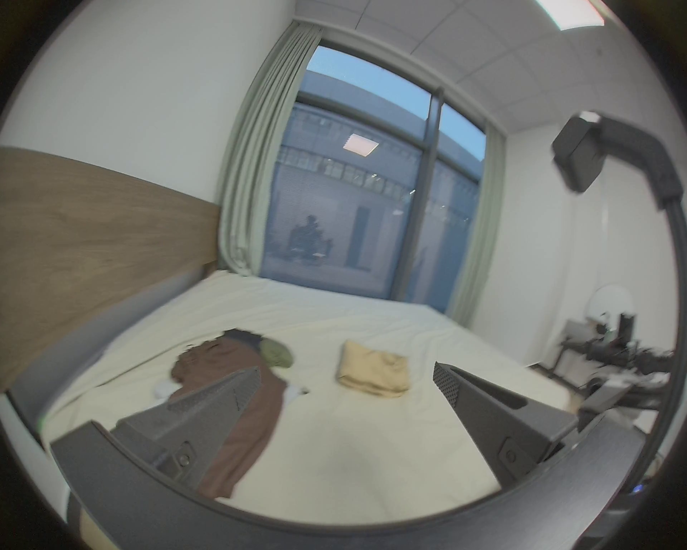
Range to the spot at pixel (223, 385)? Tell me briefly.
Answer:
Close to 0.06 metres.
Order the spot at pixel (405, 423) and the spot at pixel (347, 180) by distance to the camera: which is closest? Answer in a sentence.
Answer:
The spot at pixel (405, 423) is in front.
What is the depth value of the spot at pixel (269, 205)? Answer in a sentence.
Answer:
I'd estimate 1.30 metres.
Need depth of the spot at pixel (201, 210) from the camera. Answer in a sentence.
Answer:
That's 0.86 metres.
